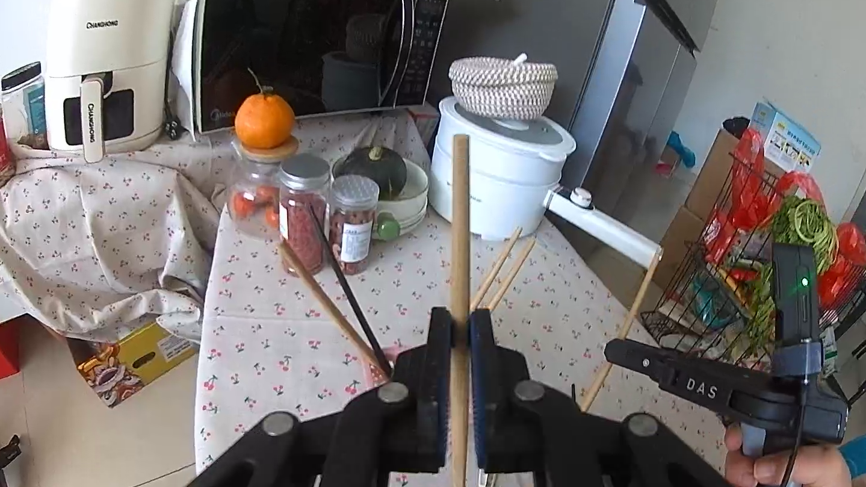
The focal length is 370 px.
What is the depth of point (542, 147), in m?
0.520
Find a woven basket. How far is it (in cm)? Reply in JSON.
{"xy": [497, 88], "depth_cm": 52.3}
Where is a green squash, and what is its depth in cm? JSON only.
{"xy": [380, 164], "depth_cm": 51.8}
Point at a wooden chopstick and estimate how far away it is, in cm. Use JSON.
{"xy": [286, 251], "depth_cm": 20.6}
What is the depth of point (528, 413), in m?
0.072
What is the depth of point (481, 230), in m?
0.596
